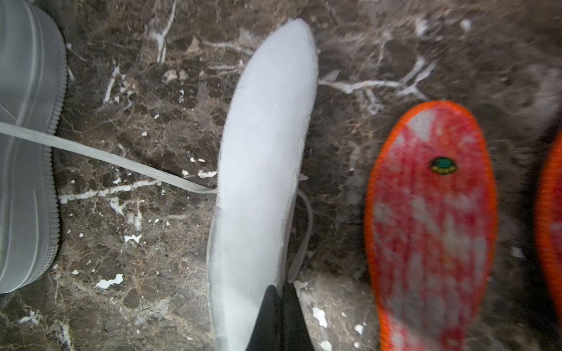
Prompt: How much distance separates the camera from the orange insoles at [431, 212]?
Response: 12.8 centimetres from the camera.

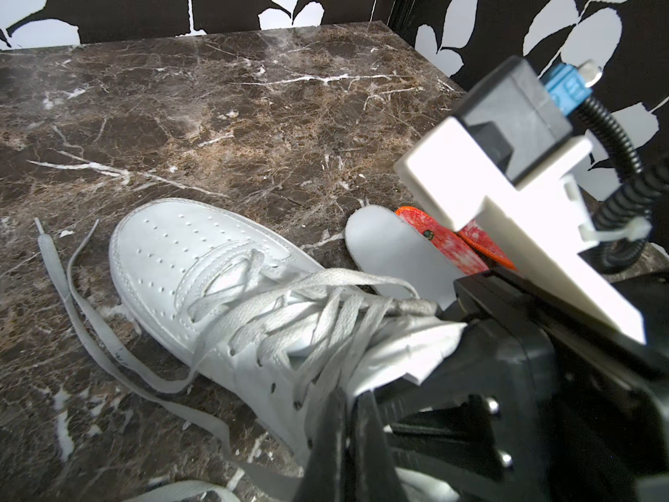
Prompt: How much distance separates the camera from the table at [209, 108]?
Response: 34.3 centimetres from the camera.

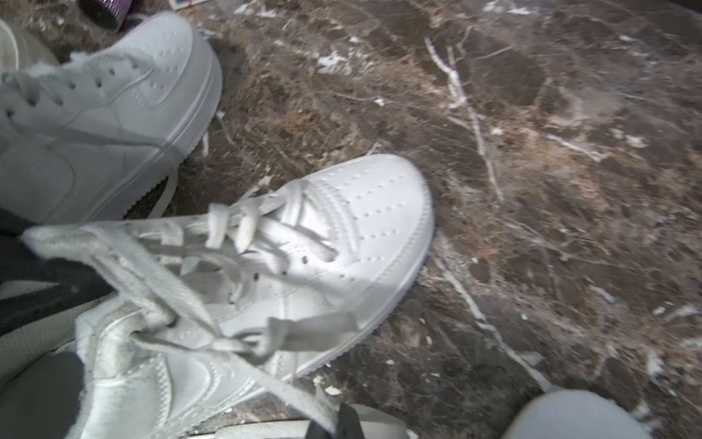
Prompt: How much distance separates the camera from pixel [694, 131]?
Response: 28.0 centimetres from the camera.

